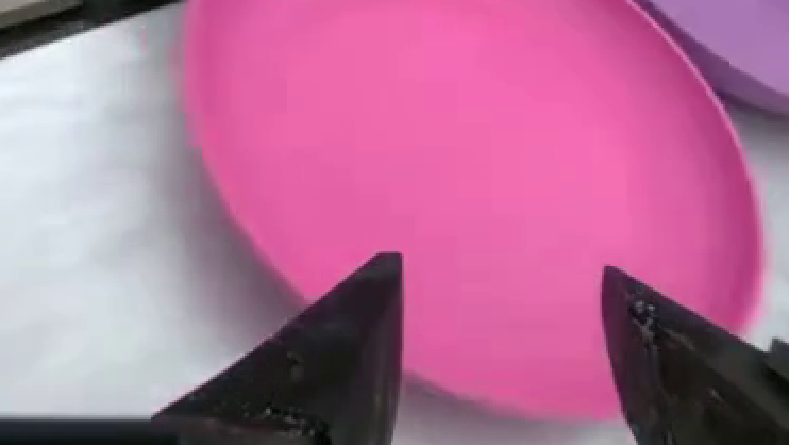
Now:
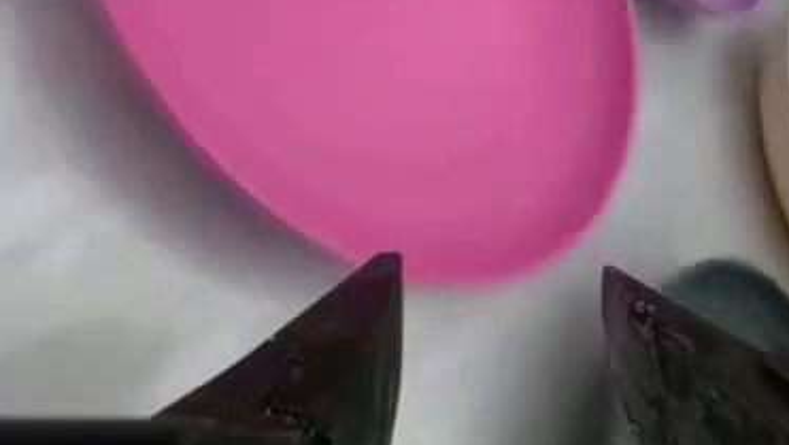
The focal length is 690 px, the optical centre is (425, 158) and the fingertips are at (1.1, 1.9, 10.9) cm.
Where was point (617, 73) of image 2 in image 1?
[730, 177]
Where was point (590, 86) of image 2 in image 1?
[708, 203]
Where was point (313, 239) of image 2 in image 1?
[457, 394]
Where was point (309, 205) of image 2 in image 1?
[438, 357]
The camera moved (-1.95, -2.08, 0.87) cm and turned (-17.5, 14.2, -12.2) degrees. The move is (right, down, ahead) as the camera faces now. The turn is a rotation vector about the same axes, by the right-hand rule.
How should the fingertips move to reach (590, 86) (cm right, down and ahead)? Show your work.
In image 1: (708, 203)
Lens distortion: small
Without the rotation = (708, 203) rotated by (17.5, -14.2, 12.2) degrees = (533, 33)
Disparity in x = 533 - 590 = -57 px
Pixels from centre = 533 - 425 = 108 px
Depth = (focal length × move right - pixels from centre × move ahead) / disparity = (690 × (-1.95) - 108 × 0.87) / (-57) = (-1345.5 - 93.96) / (-57) = -1439.46 / (-57) = 25.3 cm
Right of the camera = (x - centre x) × depth / focal length = (590 - 425) × 25.3 / 690 = 6.0 cm
Down from the camera = (y - centre y) × depth / focal length = (86 - 158) × 25.3 / 690 = -2.6 cm
From the fingertips = (right, down, depth) - fingertips = (6.0, -2.6, 25.3) - (1.1, 1.9, 10.9) = (4.9, -4.5, 14.4) cm
Would the fingertips close on that exact spot? no
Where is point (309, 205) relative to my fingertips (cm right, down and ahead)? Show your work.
In image 1: (438, 357)
Lens distortion: small
Without the rotation = (438, 357) rotated by (17.5, -14.2, 12.2) degrees = (247, 124)
Disparity in y = 124 - 205 = -81 px
Pixels from centre = 124 - 158 = -34 px
Depth = (focal length × move down - pixels from centre × move ahead) / disparity = (690 × (-2.08) - (-34) × 0.87) / (-81) = (-1435.2 - (-29.58)) / (-81) = -1405.62 / (-81) = 17.4 cm
Right of the camera = (x - centre x) × depth / focal length = (309 - 425) × 17.4 / 690 = -2.9 cm
Down from the camera = (y - centre y) × depth / focal length = (205 - 158) × 17.4 / 690 = 1.2 cm
From the fingertips = (right, down, depth) - fingertips = (-2.9, 1.2, 17.4) - (1.1, 1.9, 10.9) = (-4.0, -0.7, 6.5) cm
Would the fingertips close on that exact spot? no
